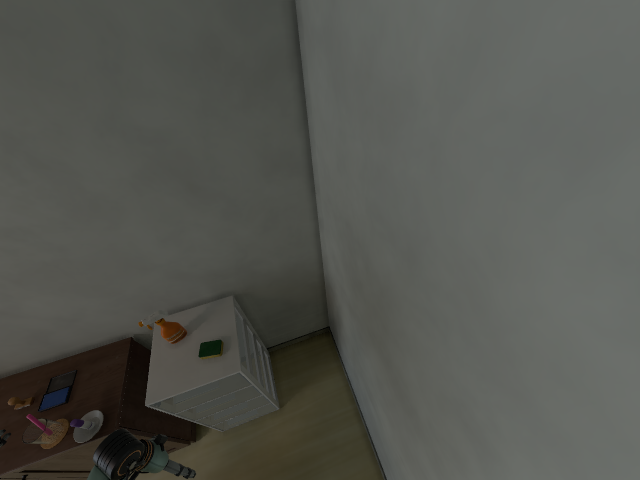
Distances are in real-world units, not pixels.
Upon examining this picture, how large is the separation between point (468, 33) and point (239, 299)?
1415 millimetres

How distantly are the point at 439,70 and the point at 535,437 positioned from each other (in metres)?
0.41

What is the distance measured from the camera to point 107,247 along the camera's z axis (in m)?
0.94

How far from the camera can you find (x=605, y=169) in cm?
16.4

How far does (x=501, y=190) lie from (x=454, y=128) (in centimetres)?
8.3

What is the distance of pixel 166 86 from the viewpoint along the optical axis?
671 mm

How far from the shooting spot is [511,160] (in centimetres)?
22.2

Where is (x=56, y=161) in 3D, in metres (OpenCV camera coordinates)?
(-0.725, -0.216, 0.708)

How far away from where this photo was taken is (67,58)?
1.903 feet

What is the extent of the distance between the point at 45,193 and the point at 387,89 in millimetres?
983

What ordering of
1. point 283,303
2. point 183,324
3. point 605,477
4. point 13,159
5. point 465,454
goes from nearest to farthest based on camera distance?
point 605,477, point 465,454, point 13,159, point 183,324, point 283,303

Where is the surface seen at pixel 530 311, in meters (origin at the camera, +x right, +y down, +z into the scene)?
(0.201, 0.068, 0.246)

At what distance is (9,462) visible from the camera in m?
1.00

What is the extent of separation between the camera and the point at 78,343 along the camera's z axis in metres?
1.25

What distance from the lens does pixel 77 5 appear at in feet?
1.75

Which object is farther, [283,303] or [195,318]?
[283,303]

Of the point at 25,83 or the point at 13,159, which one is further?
the point at 13,159

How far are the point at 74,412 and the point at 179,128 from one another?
129.6cm

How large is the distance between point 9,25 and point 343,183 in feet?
2.51

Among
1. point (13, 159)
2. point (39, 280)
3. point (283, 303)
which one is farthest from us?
point (283, 303)

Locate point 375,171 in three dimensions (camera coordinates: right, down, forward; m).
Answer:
(0.103, -0.127, 0.479)

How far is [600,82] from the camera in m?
0.15
